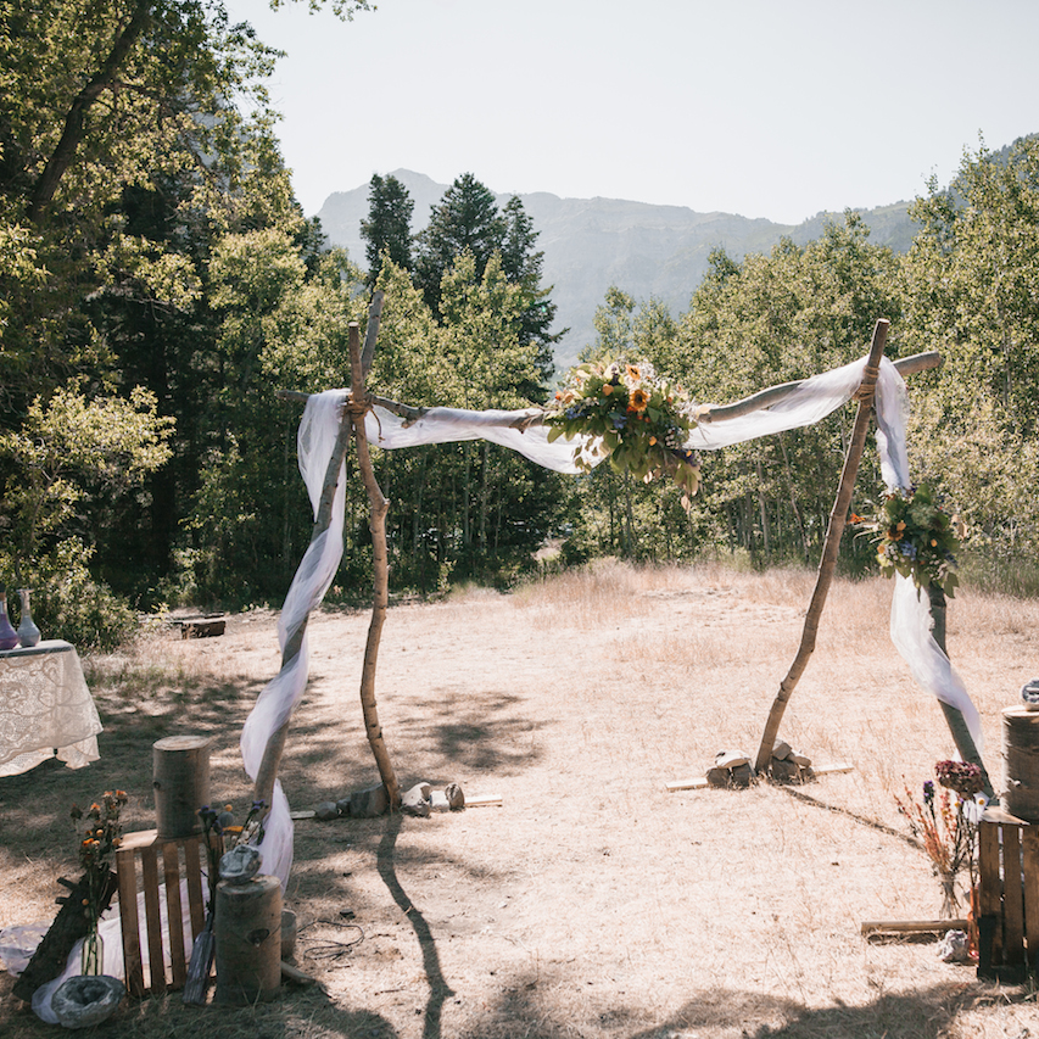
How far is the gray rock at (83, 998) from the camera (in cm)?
345.5
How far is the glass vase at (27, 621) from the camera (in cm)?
467.0
